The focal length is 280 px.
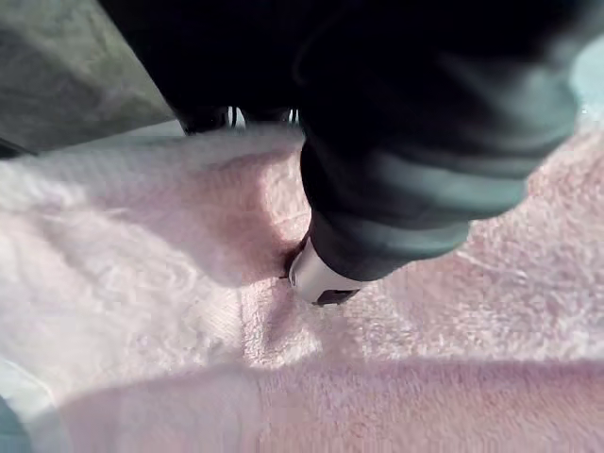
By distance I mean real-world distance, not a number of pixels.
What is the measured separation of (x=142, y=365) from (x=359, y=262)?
0.123 metres

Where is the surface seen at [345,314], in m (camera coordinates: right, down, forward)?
(0.016, 0.035, 0.126)

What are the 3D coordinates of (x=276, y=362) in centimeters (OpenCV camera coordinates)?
(-1.5, 5.7, 12.8)

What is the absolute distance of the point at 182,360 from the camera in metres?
0.135

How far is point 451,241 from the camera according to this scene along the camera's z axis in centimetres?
7.2

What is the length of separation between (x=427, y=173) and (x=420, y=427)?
0.116 meters

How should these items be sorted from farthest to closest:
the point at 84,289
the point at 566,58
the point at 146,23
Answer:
the point at 84,289
the point at 146,23
the point at 566,58

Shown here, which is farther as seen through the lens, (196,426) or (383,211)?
(196,426)

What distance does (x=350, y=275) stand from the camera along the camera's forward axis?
0.293 feet

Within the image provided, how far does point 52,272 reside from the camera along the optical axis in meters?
0.146

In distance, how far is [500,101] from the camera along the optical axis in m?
0.044

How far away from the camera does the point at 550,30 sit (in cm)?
3.8

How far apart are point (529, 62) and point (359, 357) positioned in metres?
0.115

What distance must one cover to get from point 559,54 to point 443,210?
0.030m

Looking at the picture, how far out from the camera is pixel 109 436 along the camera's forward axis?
0.417 feet

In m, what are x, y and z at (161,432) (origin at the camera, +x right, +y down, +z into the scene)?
(-0.066, 0.088, 0.128)

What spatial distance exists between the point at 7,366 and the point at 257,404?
0.117 m

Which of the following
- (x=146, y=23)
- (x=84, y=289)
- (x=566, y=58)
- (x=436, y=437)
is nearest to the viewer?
(x=566, y=58)

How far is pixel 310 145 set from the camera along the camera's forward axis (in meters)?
0.073

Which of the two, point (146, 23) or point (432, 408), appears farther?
point (432, 408)

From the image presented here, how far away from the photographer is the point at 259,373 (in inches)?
5.05

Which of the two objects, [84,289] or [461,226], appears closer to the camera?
[461,226]

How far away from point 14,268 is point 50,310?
0.026 metres
